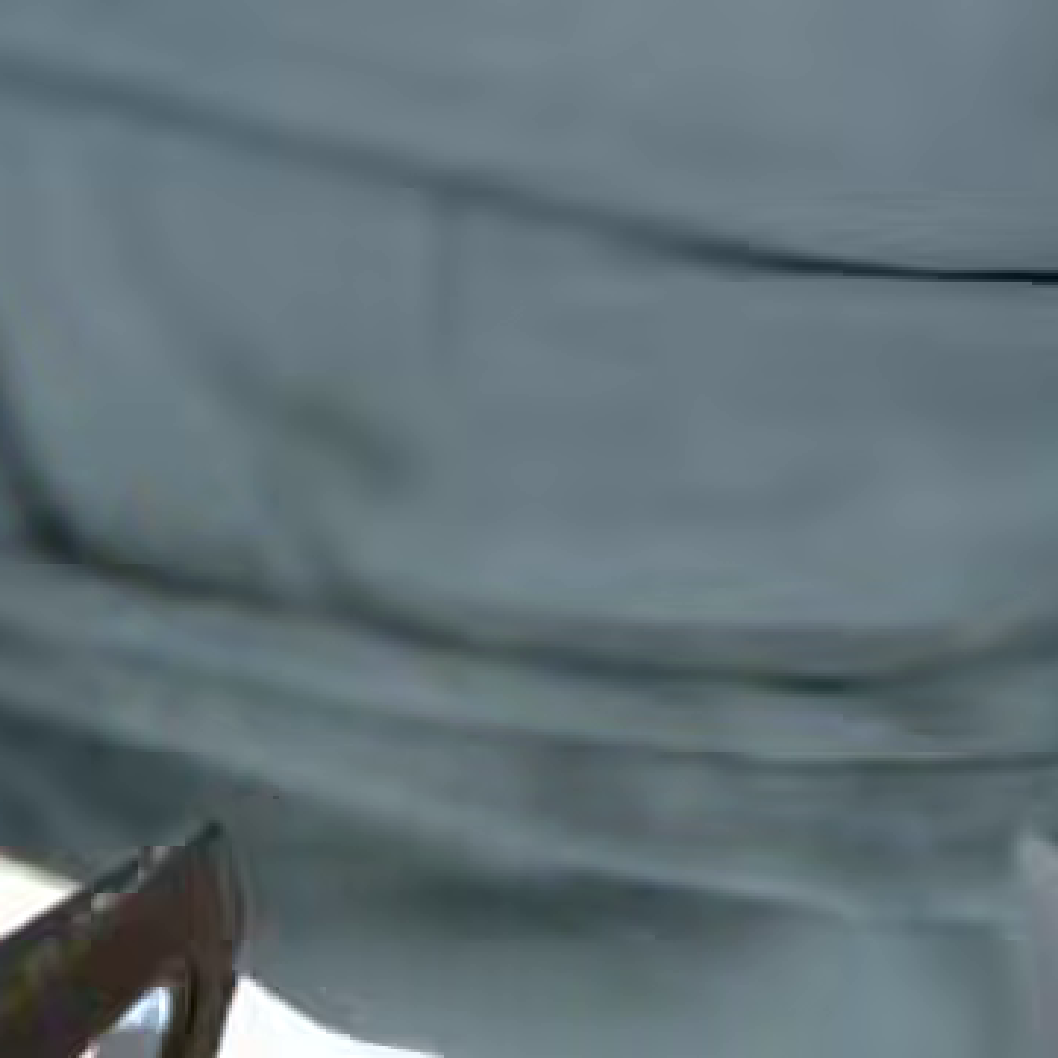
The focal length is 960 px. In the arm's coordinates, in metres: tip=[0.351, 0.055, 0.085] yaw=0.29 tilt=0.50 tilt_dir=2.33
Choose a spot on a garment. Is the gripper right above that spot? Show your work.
Garment: at (650, 459)
Going straight down, the gripper lands at: (763, 708)
Error right in the picture ≈ -0.024 m
Error up in the picture ≈ 0.050 m
Picture right, in the arm's axes = (cos(yaw), sin(yaw)) = (cos(0.29), sin(0.29)) = (0.958, 0.286)
Picture up, in the arm's axes = (-sin(yaw), cos(yaw)) = (-0.286, 0.958)
Move = error right * picture right + error up * picture up = -0.024 * (0.958, 0.286) + 0.050 * (-0.286, 0.958) = (-0.037, 0.041) m
Goal = tip + move = (0.351, 0.055) + (-0.037, 0.041) = (0.314, 0.096) m
Length of the move = sqrt((-0.037)^2 + 0.041^2) = 0.055 m
Lined up (within 0.02 m)? 0.055 >= 0.02, so no
